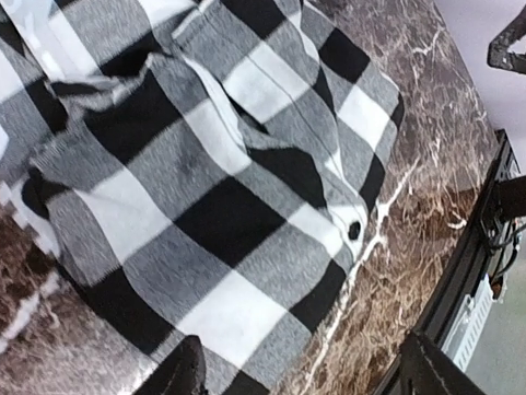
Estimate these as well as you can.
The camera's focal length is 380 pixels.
Input: You're looking through the wrist camera. How would you move to aim straight at the cloth at <185, 124>? I need it in cm. Use a full sentence.
Output: In the wrist camera view, aligning the jaws with the cloth at <185, 124> takes a move of 5.7 cm left and 2.8 cm up.
Input: how far in front of the tool tip is the cloth at <185, 124>, along the approach
I need it in cm. Use a full sentence.
Output: The approach depth from the fingertips to the cloth at <185, 124> is about 10.4 cm.
